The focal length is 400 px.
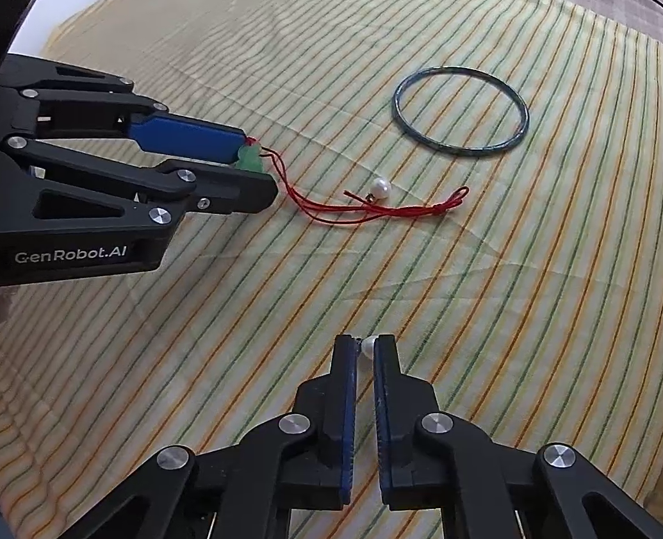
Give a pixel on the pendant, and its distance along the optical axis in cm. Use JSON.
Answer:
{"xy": [249, 157], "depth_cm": 17.6}

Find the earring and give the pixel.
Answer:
[368,346]

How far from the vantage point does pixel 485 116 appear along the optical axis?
173mm

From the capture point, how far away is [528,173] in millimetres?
155

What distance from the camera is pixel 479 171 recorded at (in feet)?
0.524

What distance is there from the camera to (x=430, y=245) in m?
0.149

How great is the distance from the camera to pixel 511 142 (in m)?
0.162

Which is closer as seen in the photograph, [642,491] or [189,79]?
[642,491]

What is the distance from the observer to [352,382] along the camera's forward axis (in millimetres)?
100

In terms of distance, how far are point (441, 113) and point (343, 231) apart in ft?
0.264

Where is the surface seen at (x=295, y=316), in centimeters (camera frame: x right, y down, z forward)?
(-1.4, 1.8, 14.7)

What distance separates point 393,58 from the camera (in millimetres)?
204

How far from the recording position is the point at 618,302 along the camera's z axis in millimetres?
123

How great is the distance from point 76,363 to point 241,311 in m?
0.091

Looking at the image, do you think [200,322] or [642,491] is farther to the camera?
[200,322]

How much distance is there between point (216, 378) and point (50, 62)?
0.522ft

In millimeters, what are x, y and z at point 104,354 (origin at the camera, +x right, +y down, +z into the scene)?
(-104, 39, 155)

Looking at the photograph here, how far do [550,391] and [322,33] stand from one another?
244 millimetres

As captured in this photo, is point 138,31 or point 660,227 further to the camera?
point 138,31
